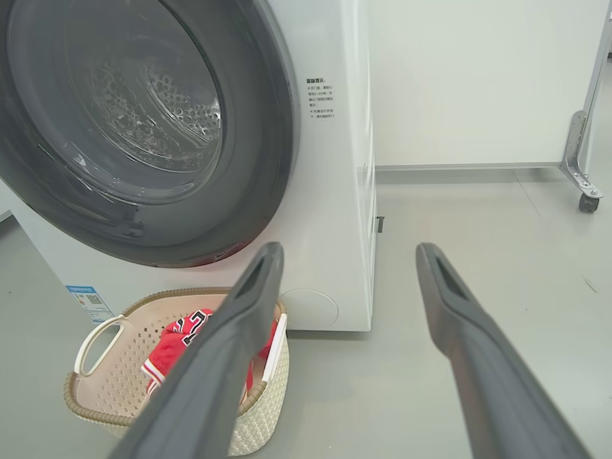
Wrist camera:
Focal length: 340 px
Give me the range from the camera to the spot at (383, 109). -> 0.936 meters
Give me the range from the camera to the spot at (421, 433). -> 0.473 meters
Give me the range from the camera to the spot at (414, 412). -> 0.499 meters
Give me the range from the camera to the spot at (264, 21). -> 0.318 meters
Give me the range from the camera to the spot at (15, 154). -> 0.480 meters
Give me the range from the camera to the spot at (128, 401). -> 0.542 meters
